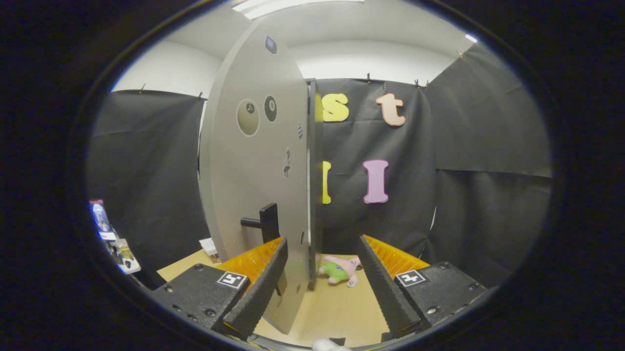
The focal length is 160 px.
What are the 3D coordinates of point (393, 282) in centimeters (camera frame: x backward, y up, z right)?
(-6.8, -7.6, 4.8)

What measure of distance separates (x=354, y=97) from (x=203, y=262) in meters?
1.506

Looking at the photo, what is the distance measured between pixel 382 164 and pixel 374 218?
1.207 ft

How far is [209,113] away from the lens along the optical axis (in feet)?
0.348

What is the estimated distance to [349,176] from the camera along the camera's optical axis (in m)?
0.877

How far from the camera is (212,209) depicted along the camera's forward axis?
0.114 meters

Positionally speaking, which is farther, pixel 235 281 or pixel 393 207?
pixel 393 207

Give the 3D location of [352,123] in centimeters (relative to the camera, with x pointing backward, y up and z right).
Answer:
(-85.7, 36.6, 20.7)

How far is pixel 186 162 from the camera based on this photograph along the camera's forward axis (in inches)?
33.11

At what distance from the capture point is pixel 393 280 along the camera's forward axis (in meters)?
0.069

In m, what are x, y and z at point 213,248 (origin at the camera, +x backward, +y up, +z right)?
(-0.651, -0.460, -0.584)

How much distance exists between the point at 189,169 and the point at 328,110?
1087 mm

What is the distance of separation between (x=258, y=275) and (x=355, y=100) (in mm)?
1020

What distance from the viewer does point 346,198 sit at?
2.914 ft

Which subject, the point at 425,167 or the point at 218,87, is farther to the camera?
the point at 425,167

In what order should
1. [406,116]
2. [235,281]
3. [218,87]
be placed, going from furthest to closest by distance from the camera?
[406,116]
[218,87]
[235,281]

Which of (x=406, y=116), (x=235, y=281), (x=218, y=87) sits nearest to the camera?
(x=235, y=281)

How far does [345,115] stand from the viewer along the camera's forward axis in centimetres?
86.1

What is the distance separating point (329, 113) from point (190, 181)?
1.121 m

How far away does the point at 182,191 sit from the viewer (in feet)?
2.686

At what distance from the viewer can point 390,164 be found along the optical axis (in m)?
0.818

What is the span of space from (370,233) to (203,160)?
0.962 meters

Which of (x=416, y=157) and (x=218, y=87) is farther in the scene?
(x=416, y=157)
